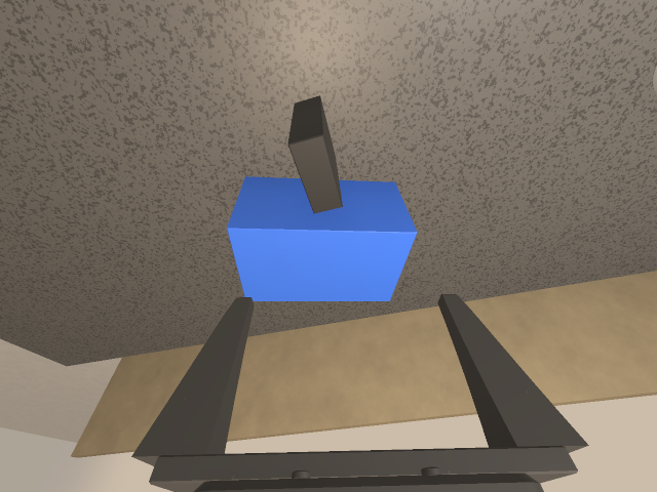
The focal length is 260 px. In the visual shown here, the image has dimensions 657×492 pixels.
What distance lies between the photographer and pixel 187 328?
0.523 metres

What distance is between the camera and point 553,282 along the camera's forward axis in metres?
0.471

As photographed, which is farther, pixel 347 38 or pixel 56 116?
pixel 56 116

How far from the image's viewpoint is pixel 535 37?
222 mm

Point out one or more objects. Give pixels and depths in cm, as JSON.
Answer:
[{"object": "box", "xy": [314, 155], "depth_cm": 18.6}]

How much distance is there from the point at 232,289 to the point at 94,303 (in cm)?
24.3

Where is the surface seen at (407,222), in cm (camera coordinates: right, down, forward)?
(7.7, -2.3, 25.6)

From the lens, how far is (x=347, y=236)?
0.804ft

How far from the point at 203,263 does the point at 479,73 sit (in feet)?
1.334

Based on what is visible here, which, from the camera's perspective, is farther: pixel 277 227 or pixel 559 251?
pixel 559 251

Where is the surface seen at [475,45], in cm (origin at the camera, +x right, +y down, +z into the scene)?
(12.6, -17.2, 22.4)

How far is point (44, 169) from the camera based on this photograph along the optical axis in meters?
0.283

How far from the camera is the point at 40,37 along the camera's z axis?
0.681ft

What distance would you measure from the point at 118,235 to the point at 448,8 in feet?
1.433

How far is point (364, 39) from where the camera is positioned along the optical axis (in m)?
0.218

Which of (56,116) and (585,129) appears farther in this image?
(585,129)

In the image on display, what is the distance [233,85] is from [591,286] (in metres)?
0.810

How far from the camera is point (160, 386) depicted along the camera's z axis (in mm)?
669
